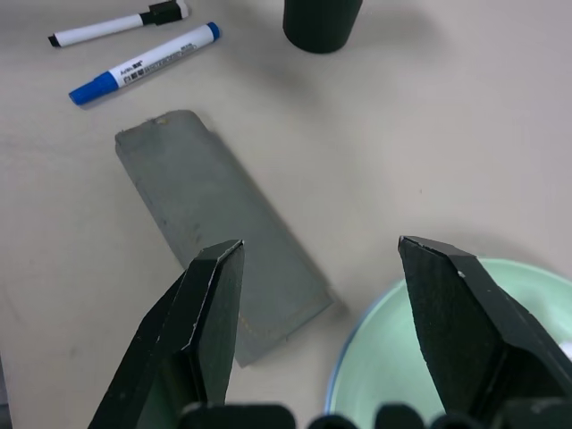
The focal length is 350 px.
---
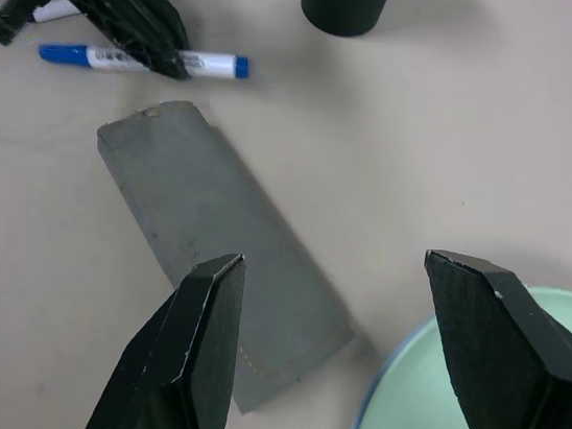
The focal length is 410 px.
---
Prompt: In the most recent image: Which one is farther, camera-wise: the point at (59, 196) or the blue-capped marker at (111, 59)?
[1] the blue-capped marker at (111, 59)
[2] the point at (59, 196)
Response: 1

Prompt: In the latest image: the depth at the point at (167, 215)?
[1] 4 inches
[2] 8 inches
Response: 2

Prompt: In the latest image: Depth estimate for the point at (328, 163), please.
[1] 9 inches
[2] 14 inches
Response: 1

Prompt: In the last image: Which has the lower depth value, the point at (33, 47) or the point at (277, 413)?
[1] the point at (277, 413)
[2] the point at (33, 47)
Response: 1

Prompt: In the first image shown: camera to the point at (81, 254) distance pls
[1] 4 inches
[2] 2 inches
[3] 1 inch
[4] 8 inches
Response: 4

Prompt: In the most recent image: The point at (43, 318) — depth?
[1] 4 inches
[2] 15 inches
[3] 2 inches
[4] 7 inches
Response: 4

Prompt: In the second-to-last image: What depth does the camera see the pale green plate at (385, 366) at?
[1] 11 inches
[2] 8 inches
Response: 2

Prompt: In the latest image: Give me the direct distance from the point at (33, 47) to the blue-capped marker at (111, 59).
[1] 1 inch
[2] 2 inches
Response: 2

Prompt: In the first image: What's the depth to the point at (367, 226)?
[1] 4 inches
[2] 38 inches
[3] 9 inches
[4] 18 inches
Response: 3

